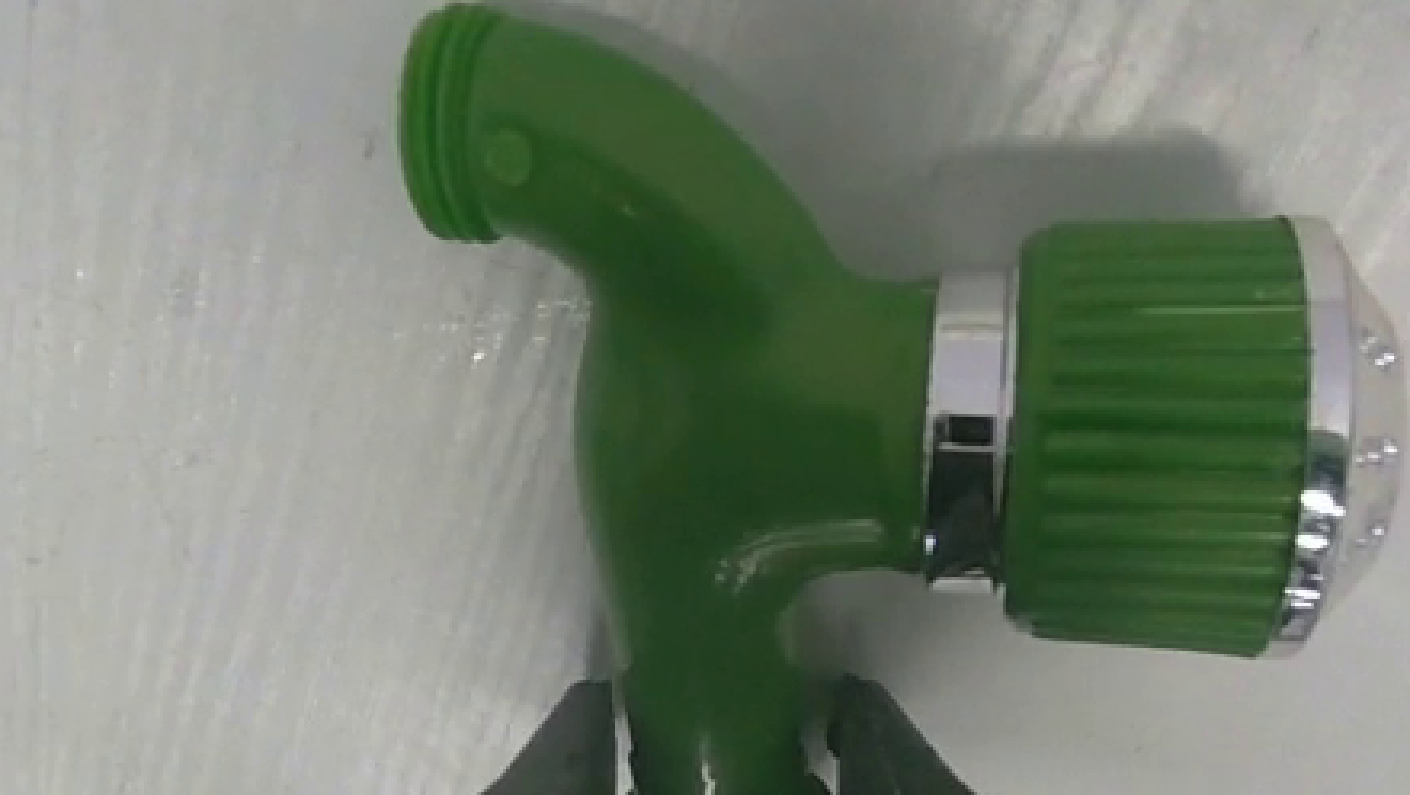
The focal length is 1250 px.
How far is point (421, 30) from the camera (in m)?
0.105
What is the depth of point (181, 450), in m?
0.139
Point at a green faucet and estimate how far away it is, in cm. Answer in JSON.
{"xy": [1136, 431], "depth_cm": 10.0}
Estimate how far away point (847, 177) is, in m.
0.122
